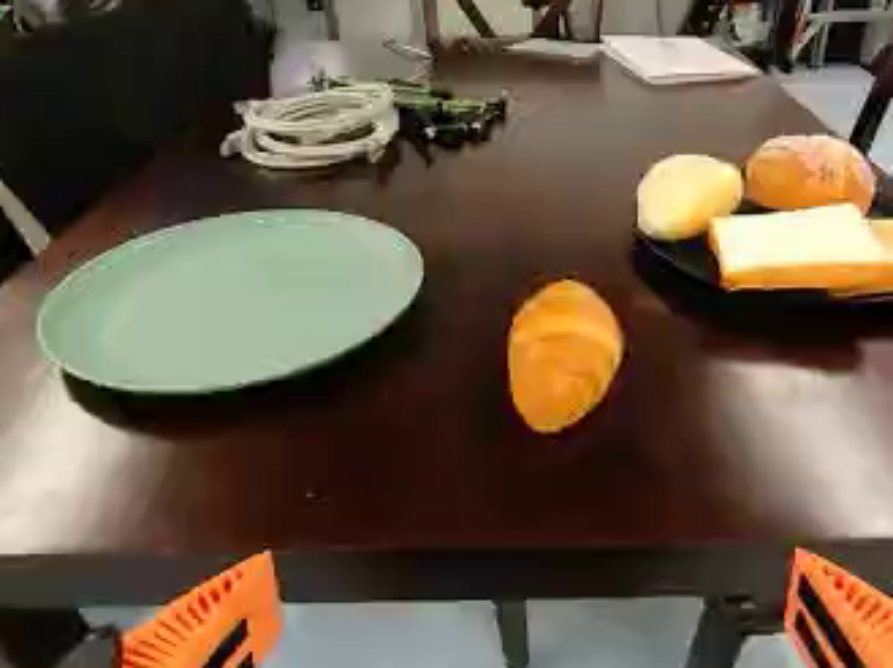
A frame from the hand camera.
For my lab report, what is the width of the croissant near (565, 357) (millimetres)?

~65 mm

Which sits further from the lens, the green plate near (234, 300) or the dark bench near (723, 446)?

the green plate

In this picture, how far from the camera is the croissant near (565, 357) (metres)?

~0.358 m

